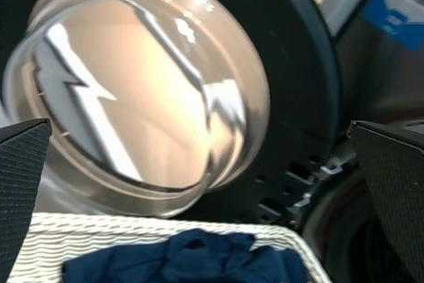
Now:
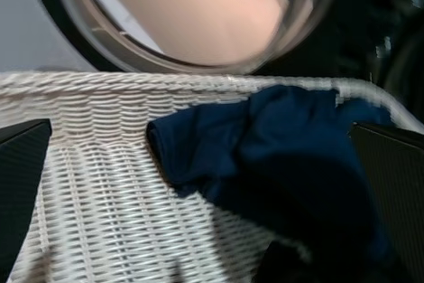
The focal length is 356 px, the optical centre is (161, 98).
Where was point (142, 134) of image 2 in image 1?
[57, 268]
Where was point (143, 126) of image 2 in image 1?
[60, 261]
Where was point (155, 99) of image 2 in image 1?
[75, 239]
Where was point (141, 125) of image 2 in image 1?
[57, 261]
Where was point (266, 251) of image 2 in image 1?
out of view
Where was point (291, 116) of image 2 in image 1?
[201, 269]
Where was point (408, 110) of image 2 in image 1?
[321, 260]
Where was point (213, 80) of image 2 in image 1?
[134, 222]
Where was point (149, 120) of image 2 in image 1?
[66, 257]
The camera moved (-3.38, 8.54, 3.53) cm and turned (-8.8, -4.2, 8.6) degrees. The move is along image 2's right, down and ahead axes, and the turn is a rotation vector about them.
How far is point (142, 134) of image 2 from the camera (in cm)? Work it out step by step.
Match in image 1: (57, 268)
Lens distortion: small
With the camera's turn undone = (57, 268) rotated by (8.8, 4.2, -8.6) degrees = (111, 214)
Shift in y = 214 − 134 = 80 px
Pixels from centre = 214 − 98 = 116 px
Depth = (focal length × move down − pixels from centre × move ahead) ÷ shift = (356 × 8.54 − 116 × 3.53) ÷ 80 = (3040.24 − 409.48) ÷ 80 = 2630.76 ÷ 80 = 32.9 cm
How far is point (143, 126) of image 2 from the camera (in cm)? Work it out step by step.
Match in image 1: (60, 261)
Lens distortion: small
With the camera's turn undone = (60, 261) rotated by (8.8, 4.2, -8.6) degrees = (112, 207)
Shift in y = 207 − 126 = 81 px
Pixels from centre = 207 − 98 = 109 px
Depth = (focal length × move down − pixels from centre × move ahead) ÷ shift = (356 × 8.54 − 109 × 3.53) ÷ 81 = (3040.24 − 384.77) ÷ 81 = 2655.47 ÷ 81 = 32.8 cm
